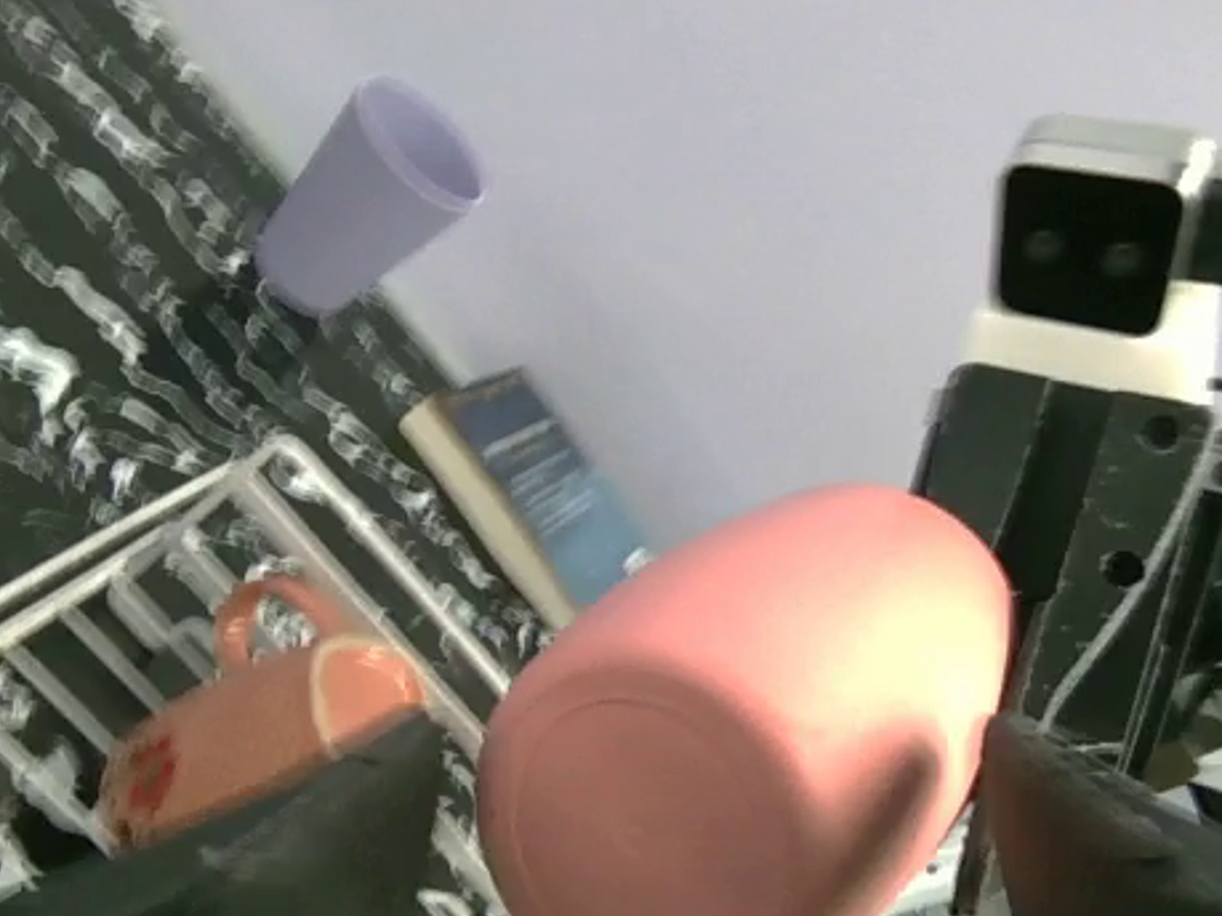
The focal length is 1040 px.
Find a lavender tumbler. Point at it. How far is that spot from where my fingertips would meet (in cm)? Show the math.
Where the fingertips would meet: pixel (714, 727), depth ~ 14.9 cm
Lavender tumbler: pixel (390, 177), depth ~ 55.7 cm
Forward = object depth - fingertip depth = 55.7 - 14.9 = 40.8 cm
Right of the fingertips ~ -18.1 cm
Down from the fingertips ~ -24.4 cm
Distance = sqrt(forward**2 + right**2 + down**2) = sqrt(40.8**2 + (-18.1)**2 + (-24.4)**2) = 50.9 cm
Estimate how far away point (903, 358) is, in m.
0.72
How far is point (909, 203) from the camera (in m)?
0.68
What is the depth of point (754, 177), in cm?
68.8
